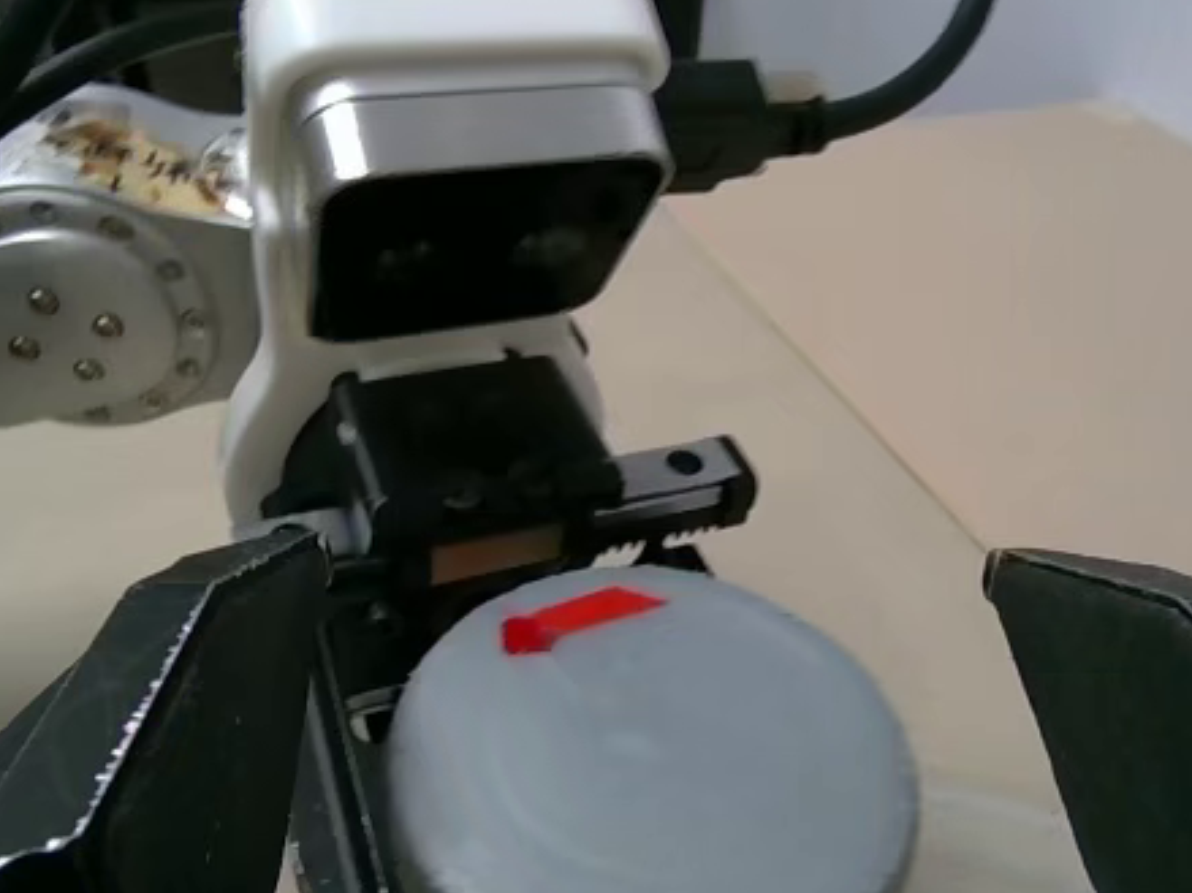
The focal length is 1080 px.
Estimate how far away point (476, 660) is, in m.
0.108
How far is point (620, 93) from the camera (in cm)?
12.8
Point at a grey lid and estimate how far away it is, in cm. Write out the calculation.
Position in the image: (658, 812)
Opposite edges: (393, 725), (900, 877)
Size in pixels = √((900 − 393)² + (877 − 725)²) = 529 px
Real size ≈ 4.8 cm
Distance = focal length × real size ÷ size in pixels = 1080 × 4.8 ÷ 529 = 9.8 cm
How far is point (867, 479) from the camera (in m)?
0.451
